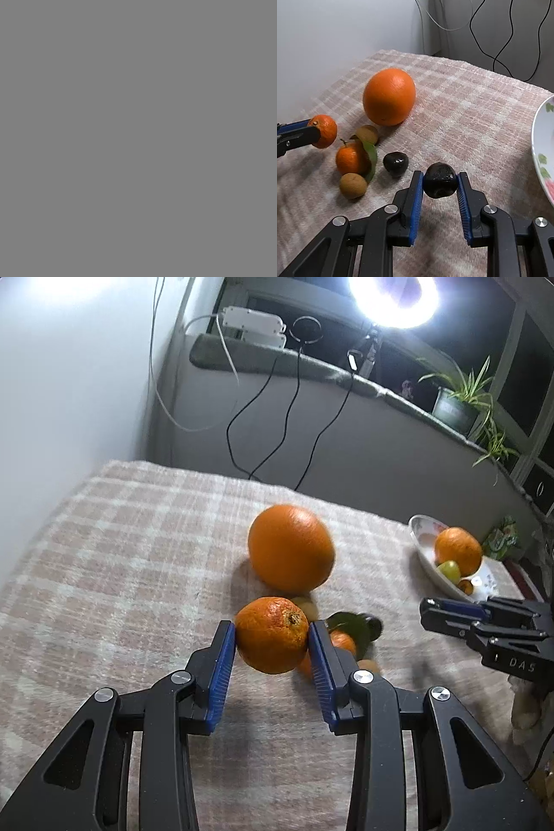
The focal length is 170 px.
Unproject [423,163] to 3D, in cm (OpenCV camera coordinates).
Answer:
(0.8, 2.4, 16.9)

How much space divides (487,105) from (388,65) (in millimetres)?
222

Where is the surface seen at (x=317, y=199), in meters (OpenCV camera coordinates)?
(-0.117, 0.071, 0.166)

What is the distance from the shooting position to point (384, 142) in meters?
0.200

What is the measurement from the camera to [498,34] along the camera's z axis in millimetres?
391

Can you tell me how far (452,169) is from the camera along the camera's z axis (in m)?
0.117

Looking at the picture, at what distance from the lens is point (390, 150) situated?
0.620 ft

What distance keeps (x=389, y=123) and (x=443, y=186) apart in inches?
4.41

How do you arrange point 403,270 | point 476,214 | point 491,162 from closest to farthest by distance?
point 476,214
point 403,270
point 491,162

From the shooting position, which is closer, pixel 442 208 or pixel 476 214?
pixel 476 214

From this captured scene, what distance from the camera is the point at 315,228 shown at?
144mm

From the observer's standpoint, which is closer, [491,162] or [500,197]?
[500,197]

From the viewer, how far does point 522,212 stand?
4.44 inches

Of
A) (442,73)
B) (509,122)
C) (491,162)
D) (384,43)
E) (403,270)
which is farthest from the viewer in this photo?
(384,43)

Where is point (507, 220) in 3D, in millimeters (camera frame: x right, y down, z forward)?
(42, 39, 65)

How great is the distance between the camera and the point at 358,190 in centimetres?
14.9

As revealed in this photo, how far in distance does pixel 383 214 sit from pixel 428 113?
156mm

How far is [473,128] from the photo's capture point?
0.181 metres

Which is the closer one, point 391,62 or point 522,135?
point 522,135

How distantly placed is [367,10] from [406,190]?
0.447m

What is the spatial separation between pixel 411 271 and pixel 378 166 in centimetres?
11.1

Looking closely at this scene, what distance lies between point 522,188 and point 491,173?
3.3 cm

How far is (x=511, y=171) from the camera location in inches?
5.45
